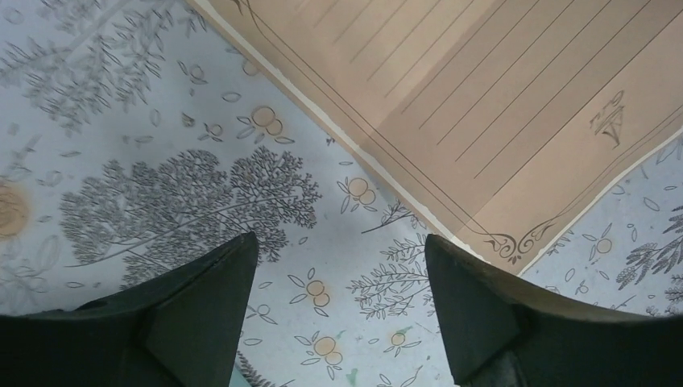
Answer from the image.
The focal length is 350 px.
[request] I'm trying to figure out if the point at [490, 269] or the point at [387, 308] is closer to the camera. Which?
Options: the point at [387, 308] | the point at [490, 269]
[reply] the point at [490, 269]
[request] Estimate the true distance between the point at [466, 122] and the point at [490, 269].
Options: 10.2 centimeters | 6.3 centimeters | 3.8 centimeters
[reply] 10.2 centimeters
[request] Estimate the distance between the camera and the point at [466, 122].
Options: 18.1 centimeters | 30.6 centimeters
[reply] 18.1 centimeters
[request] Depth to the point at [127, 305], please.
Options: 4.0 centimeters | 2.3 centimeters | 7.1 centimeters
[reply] 7.1 centimeters
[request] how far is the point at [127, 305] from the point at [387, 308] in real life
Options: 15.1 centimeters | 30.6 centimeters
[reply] 15.1 centimeters
